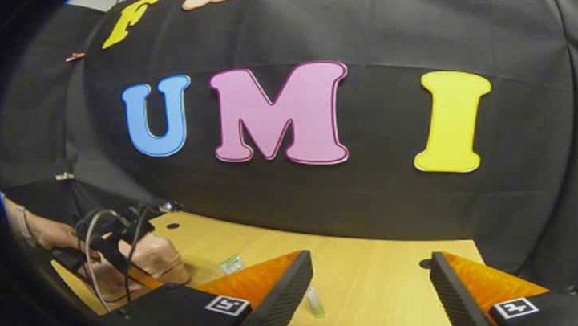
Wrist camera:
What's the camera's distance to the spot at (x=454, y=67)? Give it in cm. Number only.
39.4
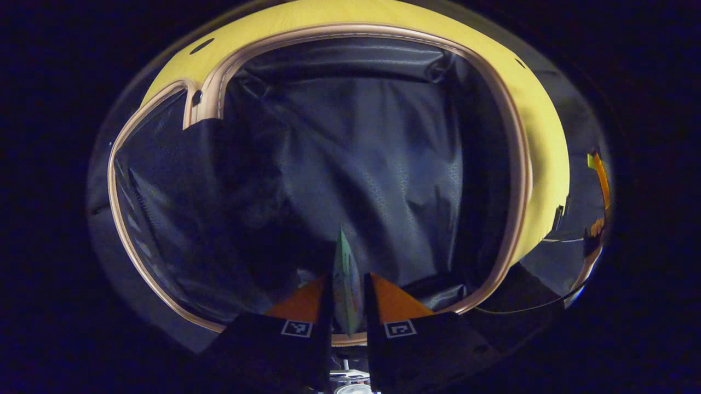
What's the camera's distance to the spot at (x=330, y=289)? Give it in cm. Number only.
11.3
